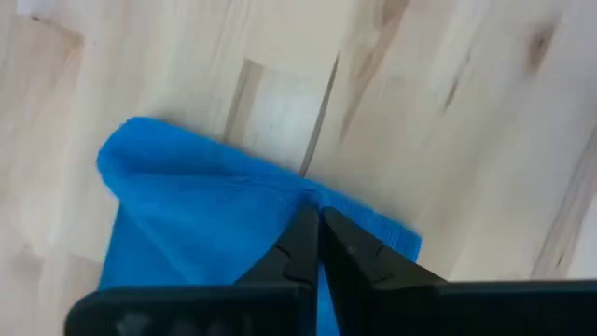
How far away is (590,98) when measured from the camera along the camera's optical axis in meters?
0.14

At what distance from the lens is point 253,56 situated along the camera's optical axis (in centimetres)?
15.4

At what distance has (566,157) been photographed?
0.14 meters

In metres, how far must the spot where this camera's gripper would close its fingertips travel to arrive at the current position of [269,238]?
0.04

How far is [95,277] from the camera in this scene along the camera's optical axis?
0.601ft

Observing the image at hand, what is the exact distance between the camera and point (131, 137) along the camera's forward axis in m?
0.15

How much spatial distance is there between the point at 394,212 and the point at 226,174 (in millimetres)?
87

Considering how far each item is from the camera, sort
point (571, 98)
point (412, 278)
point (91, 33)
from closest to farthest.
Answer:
point (412, 278) < point (571, 98) < point (91, 33)

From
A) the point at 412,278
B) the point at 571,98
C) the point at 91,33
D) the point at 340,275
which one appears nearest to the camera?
the point at 412,278

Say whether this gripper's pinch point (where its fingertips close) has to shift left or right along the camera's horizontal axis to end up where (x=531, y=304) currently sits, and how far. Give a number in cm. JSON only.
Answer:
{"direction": "right", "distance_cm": 1.7}

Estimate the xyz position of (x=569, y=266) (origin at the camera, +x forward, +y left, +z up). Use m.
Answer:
(0.147, -0.133, -0.049)

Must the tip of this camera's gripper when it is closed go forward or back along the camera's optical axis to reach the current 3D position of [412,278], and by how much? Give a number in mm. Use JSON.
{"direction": "back", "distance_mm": 48}

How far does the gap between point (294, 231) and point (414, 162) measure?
0.09m

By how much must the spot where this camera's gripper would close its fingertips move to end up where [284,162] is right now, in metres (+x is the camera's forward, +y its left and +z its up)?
(0.050, 0.018, 0.021)

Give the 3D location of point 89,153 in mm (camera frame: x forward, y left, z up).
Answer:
(173, 120, 8)

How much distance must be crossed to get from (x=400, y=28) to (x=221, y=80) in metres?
0.09

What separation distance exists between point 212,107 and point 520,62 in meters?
0.15

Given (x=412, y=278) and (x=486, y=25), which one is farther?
(x=486, y=25)

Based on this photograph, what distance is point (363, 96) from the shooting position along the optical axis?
0.15 metres

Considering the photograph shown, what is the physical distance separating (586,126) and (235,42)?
171 mm

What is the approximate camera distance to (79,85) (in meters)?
0.17

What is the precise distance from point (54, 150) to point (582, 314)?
22.6 cm

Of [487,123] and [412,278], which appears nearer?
[412,278]

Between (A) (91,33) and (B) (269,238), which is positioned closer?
(B) (269,238)

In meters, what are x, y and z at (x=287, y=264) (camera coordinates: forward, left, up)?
(0.065, 0.002, -0.021)

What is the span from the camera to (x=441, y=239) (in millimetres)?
154

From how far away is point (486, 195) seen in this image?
0.15 meters
